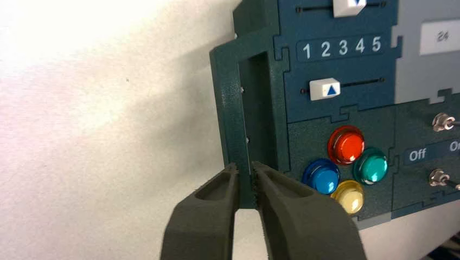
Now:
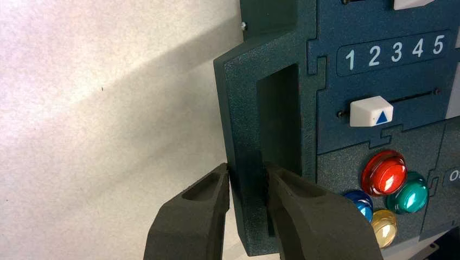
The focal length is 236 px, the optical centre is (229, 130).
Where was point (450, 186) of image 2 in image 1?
[412, 165]
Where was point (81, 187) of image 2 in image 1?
[102, 160]
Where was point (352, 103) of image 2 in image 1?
[310, 82]
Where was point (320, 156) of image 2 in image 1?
[290, 124]
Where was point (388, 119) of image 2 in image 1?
[337, 92]
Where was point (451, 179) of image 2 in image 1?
[411, 158]
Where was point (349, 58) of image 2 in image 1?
[305, 49]
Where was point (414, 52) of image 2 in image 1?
[357, 48]
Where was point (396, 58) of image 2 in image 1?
[343, 51]
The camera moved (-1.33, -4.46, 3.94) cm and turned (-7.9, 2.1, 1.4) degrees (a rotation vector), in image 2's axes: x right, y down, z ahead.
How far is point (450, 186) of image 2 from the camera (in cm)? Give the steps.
Match in image 1: (412, 165)
Lens distortion: small
Without the rotation = (412, 165) rotated by (7.9, -2.1, -1.4) degrees = (397, 128)
Disparity in y = 128 - 186 = -58 px
Pixels from centre = 128 - 130 = -2 px
Depth = (focal length * move down - pixels from centre * move ahead) / disparity = (236 * (-4.46) - (-2) * 3.94) / (-58) = (-1052.56 - (-7.88)) / (-58) = -1044.68 / (-58) = 18.0 cm
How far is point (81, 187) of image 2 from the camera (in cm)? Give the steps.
Match in image 1: (102, 160)
Lens distortion: small
Without the rotation = (102, 160) rotated by (7.9, -2.1, -1.4) degrees = (92, 131)
Disparity in y = 131 - 187 = -56 px
Pixels from centre = 131 - 130 = 1 px
Depth = (focal length * move down - pixels from centre * move ahead) / disparity = (236 * (-4.46) - 1 * 3.94) / (-56) = (-1052.56 - 3.94) / (-56) = -1056.5 / (-56) = 18.9 cm
